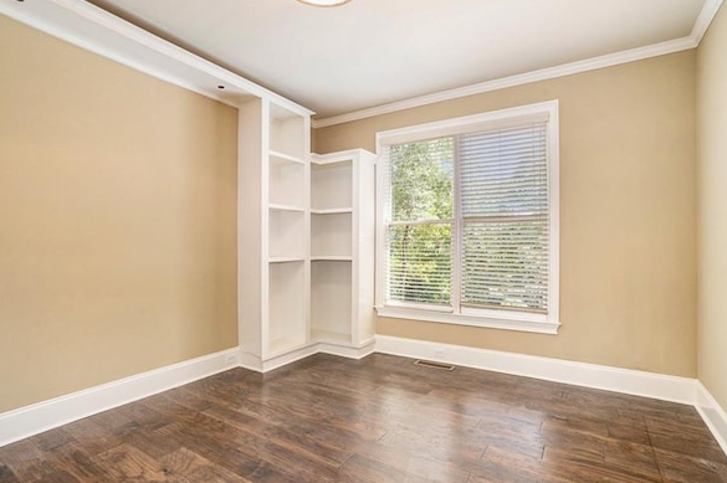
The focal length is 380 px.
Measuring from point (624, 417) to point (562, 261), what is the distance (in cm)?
129

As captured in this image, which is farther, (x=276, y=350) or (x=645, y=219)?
(x=276, y=350)

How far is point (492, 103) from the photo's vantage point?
3.82 m

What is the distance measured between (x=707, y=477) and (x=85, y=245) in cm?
405

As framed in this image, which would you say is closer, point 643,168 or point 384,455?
point 384,455

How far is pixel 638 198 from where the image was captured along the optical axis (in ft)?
10.5

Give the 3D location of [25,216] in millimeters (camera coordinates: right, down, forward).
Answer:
(-2173, -160, 2417)

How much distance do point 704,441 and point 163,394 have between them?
150 inches

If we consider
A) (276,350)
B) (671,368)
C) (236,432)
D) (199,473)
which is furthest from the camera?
(276,350)

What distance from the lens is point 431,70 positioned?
3524 millimetres

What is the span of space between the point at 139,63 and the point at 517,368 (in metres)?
4.21

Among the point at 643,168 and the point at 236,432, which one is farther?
the point at 643,168

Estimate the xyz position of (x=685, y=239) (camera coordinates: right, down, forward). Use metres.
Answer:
(2.47, -0.02, 3.02)

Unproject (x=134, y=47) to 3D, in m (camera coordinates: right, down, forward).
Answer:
(-1.67, -1.42, 2.77)

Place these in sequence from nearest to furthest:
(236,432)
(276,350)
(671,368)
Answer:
(236,432), (671,368), (276,350)

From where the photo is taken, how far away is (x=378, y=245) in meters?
4.48

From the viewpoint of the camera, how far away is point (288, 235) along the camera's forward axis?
173 inches

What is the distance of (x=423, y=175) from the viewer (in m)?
4.28

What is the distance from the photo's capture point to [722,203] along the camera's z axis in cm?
245

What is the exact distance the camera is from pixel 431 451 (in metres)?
2.30

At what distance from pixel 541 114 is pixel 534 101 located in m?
0.14

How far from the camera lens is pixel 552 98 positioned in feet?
11.6

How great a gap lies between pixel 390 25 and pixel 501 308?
2699mm
